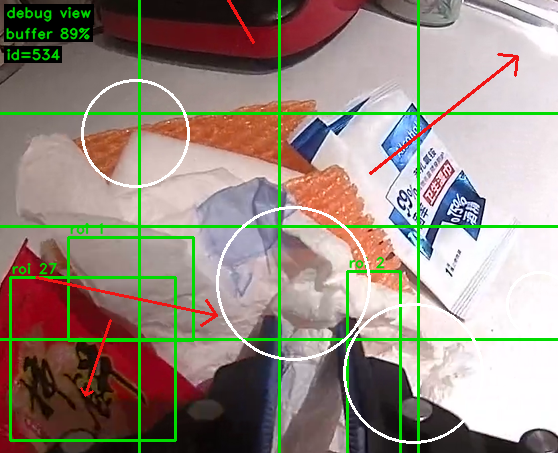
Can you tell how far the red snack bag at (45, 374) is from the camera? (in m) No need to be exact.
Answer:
0.13 m
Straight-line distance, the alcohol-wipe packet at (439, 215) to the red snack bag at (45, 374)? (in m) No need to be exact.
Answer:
0.18 m
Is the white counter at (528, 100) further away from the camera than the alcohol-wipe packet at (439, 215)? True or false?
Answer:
true
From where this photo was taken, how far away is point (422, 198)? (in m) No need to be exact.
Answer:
0.19 m
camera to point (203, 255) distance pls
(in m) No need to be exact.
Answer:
0.12 m
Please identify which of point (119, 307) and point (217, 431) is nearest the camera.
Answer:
point (217, 431)
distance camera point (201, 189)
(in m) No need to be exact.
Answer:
0.13 m
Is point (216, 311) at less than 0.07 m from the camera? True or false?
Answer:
false
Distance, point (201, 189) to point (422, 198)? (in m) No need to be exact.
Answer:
0.11 m
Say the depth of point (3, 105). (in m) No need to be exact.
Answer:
0.27 m
